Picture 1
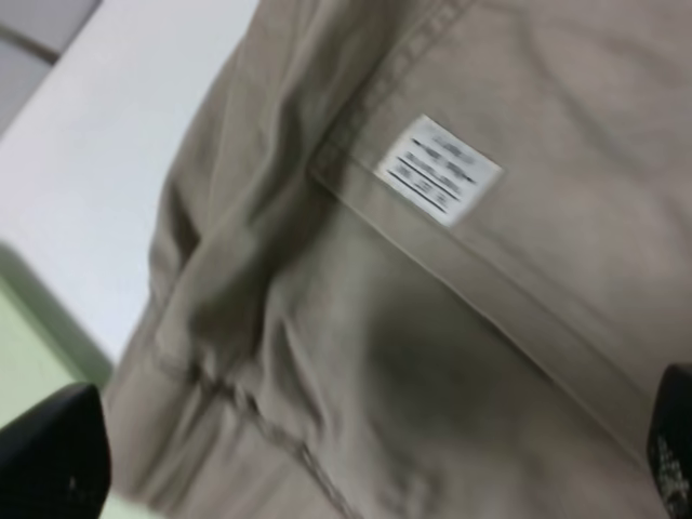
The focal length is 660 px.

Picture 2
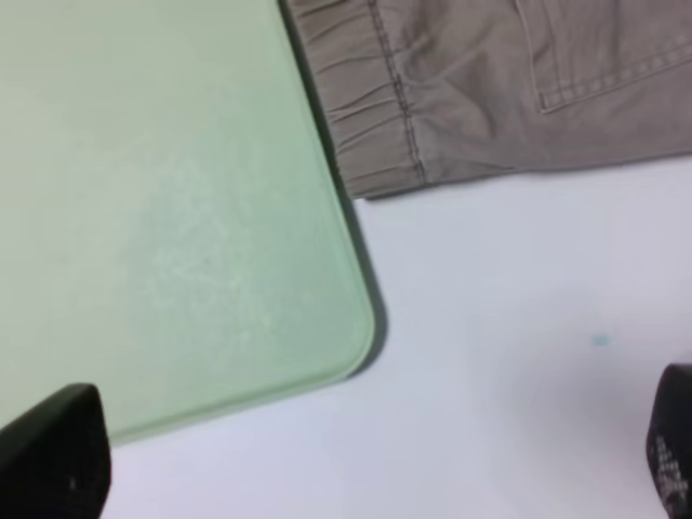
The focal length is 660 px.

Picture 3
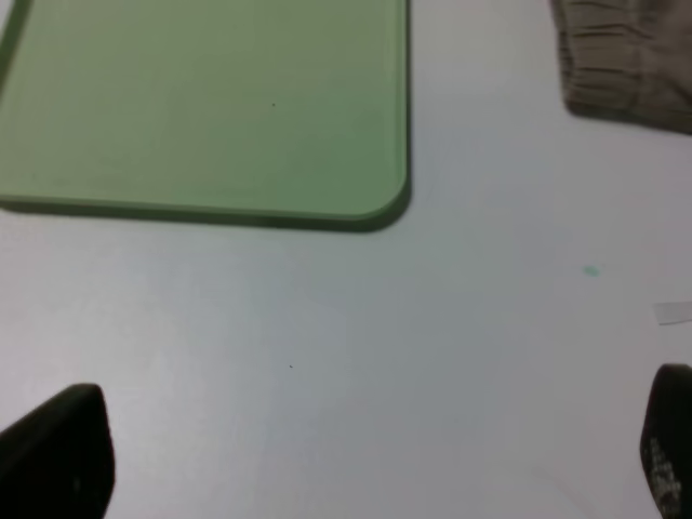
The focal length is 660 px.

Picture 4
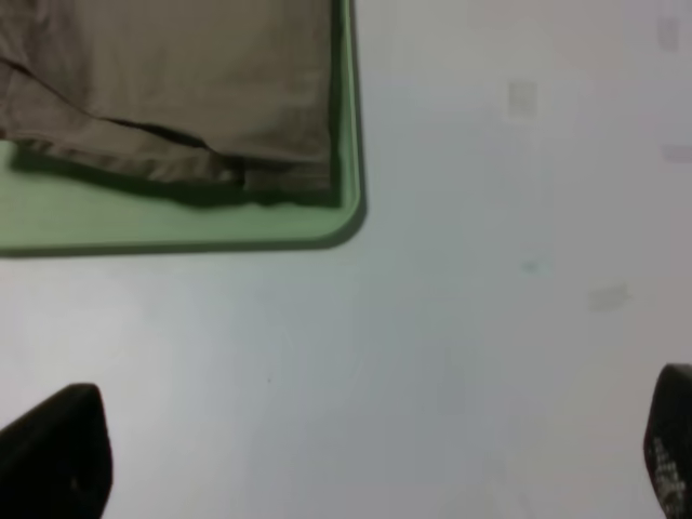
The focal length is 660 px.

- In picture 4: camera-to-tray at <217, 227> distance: 43.3 centimetres
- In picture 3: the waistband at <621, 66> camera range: 43.3 centimetres
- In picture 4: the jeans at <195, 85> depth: 41.8 centimetres
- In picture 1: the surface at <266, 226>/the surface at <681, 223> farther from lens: the surface at <266, 226>
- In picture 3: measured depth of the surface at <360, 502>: 32.5 centimetres
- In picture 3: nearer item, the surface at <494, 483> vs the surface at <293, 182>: the surface at <494, 483>
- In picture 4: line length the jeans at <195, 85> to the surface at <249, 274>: 12.4 centimetres
